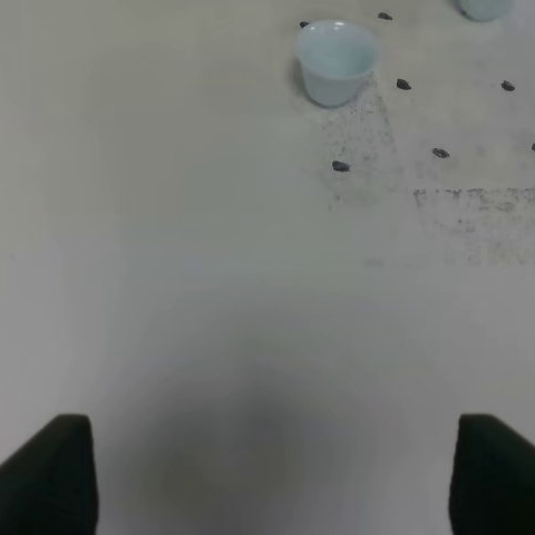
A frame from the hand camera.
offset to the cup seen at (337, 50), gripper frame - 2 inches to the right, 1 inch up, 15 inches forward
